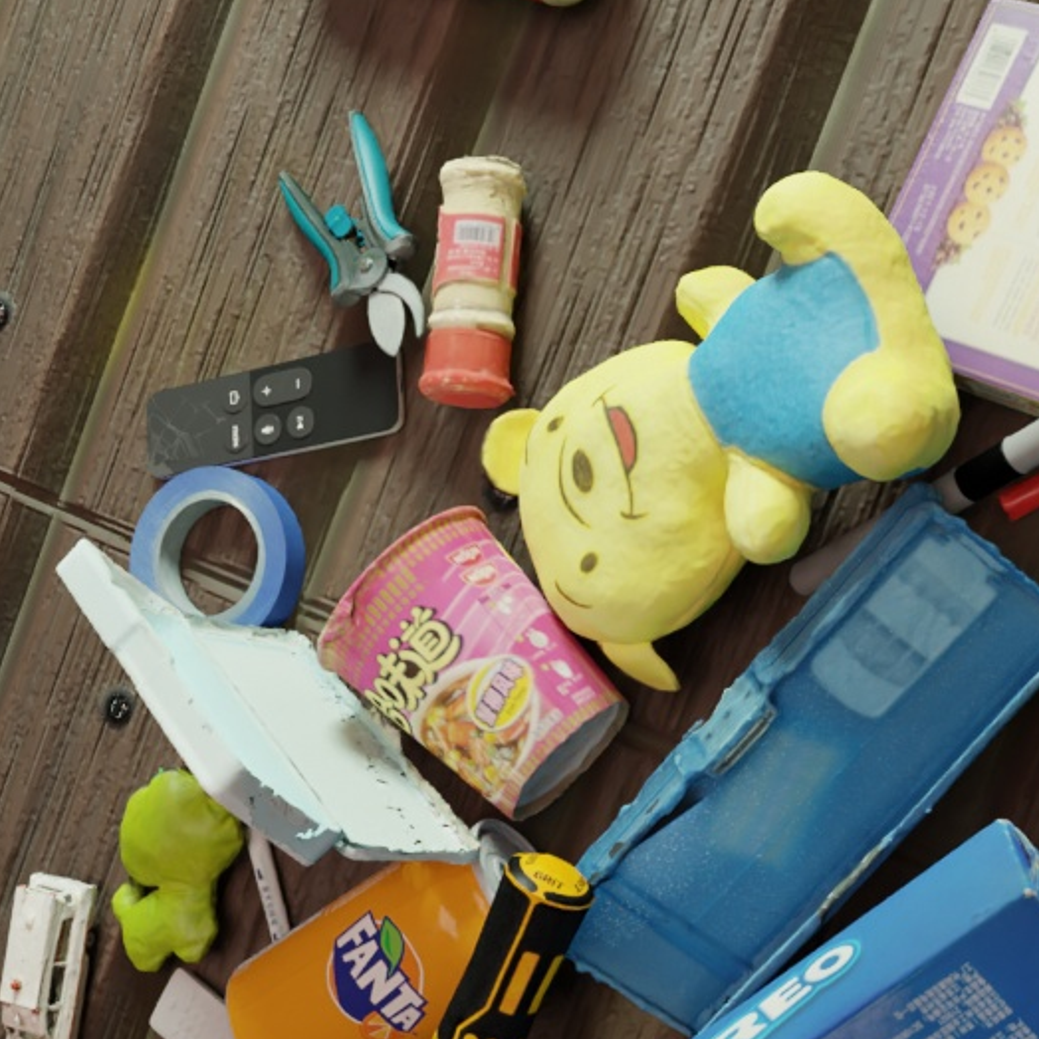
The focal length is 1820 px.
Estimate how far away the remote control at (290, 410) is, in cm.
88.7
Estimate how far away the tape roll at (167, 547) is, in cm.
88.8
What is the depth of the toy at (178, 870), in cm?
86.9
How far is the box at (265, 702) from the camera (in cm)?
75.9
